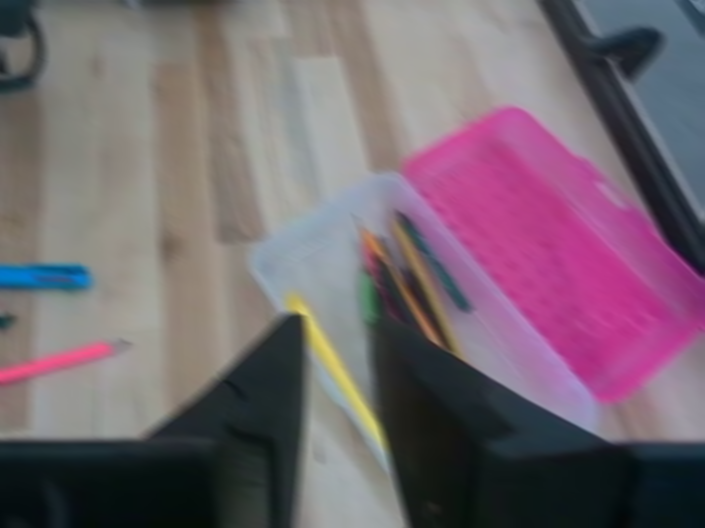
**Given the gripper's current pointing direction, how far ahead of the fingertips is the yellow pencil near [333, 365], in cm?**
19.6 centimeters

